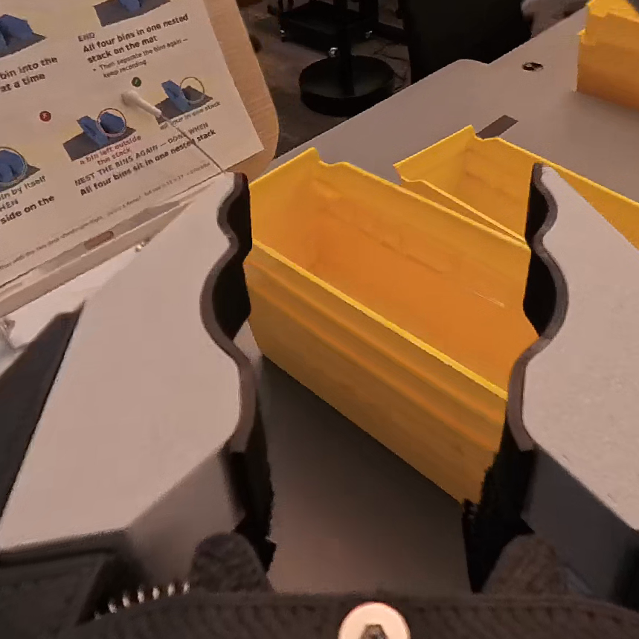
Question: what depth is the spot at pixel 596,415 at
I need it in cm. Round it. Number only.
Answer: 7

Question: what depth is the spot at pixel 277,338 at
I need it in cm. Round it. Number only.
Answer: 47

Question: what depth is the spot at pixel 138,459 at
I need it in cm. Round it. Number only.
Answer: 8

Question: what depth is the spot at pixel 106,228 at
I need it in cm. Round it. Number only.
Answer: 42

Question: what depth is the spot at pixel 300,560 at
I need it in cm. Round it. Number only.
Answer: 41

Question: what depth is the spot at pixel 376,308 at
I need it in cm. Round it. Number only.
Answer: 50

